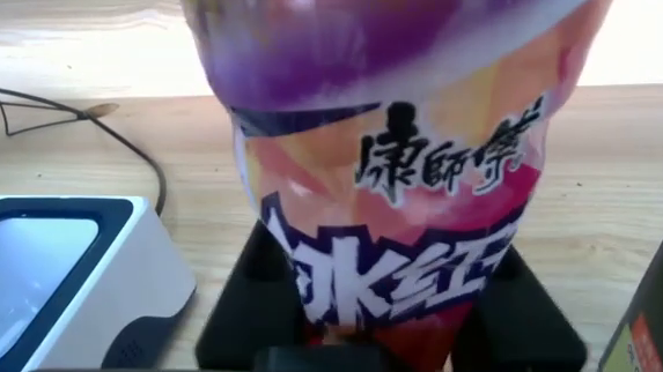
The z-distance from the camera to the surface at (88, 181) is 333 millimeters.
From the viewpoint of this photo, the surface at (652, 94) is 326 millimeters away.
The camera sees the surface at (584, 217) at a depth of 225 millimeters.
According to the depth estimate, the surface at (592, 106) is 321 millimeters from the camera.
